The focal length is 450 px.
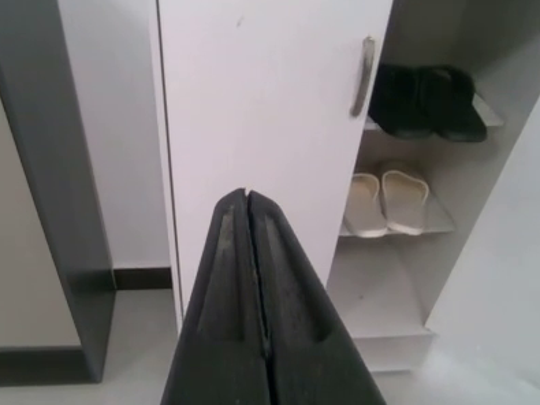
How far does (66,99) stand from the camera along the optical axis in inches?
26.64

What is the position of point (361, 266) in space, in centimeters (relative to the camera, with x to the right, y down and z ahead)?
(18.6, 13.4, 97.2)

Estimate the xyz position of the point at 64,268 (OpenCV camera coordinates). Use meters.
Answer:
(-0.313, 0.100, 0.650)

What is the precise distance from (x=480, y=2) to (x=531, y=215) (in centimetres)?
32.6

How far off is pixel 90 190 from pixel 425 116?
579 mm

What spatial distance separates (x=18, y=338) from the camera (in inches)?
28.45

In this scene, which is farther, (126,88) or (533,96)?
(126,88)

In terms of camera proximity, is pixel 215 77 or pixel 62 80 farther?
pixel 62 80

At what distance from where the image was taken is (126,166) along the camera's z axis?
2.799 ft

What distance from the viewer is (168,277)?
1.026 meters

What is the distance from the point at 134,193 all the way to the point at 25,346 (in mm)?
351

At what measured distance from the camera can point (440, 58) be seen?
818mm

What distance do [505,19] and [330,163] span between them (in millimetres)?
321

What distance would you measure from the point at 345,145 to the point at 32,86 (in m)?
0.395

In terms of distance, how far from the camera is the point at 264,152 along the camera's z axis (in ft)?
1.850

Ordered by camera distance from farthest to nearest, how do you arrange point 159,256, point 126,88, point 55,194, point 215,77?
point 159,256, point 126,88, point 55,194, point 215,77

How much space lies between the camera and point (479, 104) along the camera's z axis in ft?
2.301

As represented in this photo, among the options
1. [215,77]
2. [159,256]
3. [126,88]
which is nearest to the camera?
[215,77]

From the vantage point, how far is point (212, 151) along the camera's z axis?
551 millimetres

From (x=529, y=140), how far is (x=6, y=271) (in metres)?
0.736

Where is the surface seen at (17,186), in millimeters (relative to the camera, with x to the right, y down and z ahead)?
(-321, -21, 537)

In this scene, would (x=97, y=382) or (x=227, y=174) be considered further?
(x=97, y=382)

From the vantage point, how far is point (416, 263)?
0.914m
